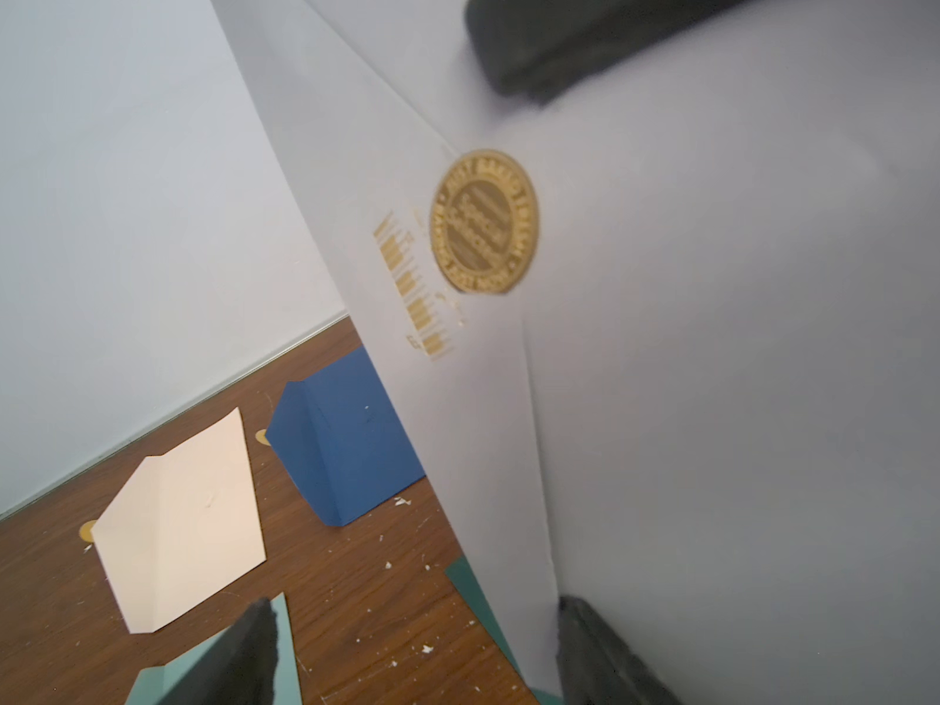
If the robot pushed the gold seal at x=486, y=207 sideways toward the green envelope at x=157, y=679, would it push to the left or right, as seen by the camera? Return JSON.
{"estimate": "left"}

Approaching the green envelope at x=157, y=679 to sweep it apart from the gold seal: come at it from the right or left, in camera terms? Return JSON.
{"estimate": "right"}

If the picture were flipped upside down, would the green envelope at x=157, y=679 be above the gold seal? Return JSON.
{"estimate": "yes"}

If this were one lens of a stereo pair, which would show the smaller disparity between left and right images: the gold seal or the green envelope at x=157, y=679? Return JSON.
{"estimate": "the green envelope"}

